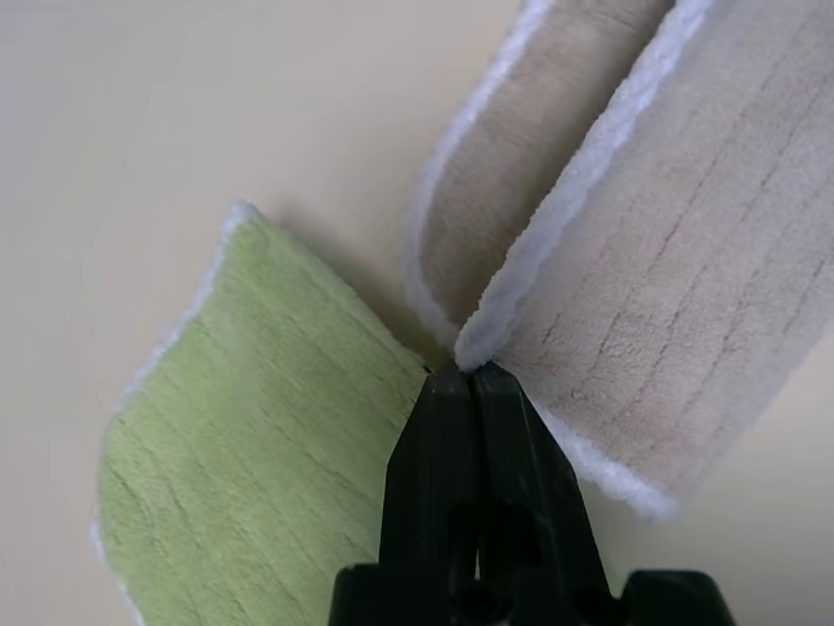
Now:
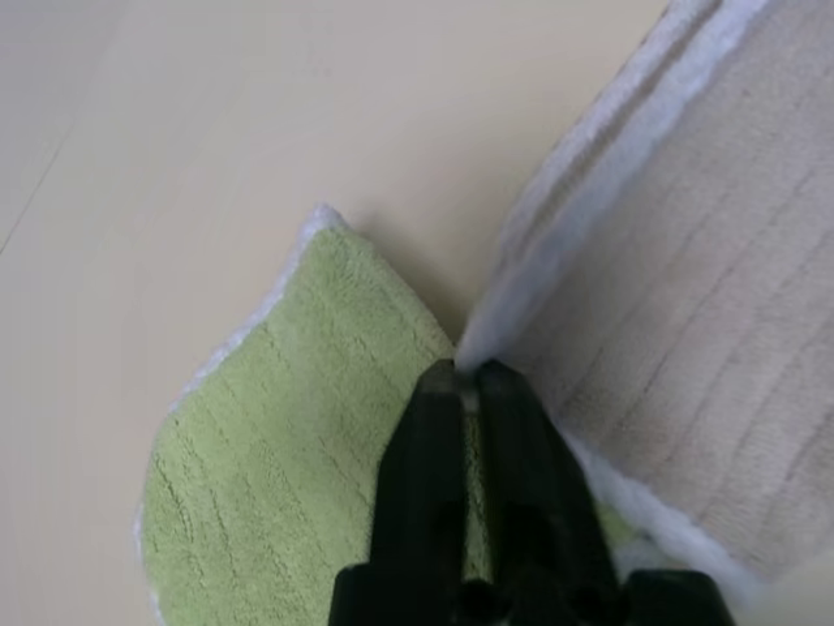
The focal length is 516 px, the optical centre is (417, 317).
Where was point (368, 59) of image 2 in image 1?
[261, 59]
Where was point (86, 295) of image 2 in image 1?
[1, 316]
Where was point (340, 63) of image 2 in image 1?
[235, 64]
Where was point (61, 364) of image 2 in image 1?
out of view
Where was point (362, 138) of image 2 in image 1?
[265, 134]
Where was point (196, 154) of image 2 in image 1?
[100, 164]
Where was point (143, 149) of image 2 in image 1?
[43, 163]
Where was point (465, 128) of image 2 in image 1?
[359, 117]
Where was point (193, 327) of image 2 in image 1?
[121, 333]
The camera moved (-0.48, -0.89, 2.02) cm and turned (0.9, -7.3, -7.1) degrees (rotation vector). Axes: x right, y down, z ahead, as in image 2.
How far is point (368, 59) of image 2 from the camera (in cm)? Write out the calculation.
Same point in image 1: (261, 59)
Lens distortion: small
Without the rotation = (261, 59) rotated by (-0.9, 7.3, 7.1) degrees = (362, 63)
Parallax in x = 362 - 368 = -6 px, too small to triangulate
Depth ≈ 20.4 cm
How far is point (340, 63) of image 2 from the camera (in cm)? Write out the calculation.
Same point in image 1: (235, 64)
Lens distortion: small
Without the rotation = (235, 64) rotated by (-0.9, 7.3, 7.1) degrees = (337, 66)
Parallax in x = 337 - 340 = -3 px, too small to triangulate
Depth ≈ 21.0 cm
